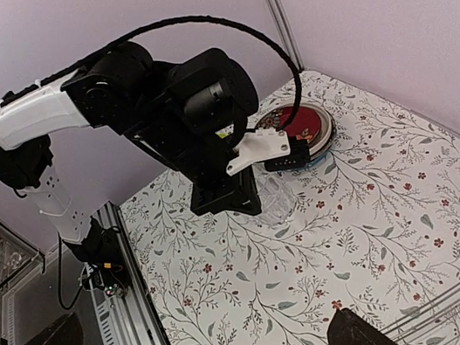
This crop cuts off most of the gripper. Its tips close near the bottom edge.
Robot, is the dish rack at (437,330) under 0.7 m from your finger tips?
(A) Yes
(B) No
A
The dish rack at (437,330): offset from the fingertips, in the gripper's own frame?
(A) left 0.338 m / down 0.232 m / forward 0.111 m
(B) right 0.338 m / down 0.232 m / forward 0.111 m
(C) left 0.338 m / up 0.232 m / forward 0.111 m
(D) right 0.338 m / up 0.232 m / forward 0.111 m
B
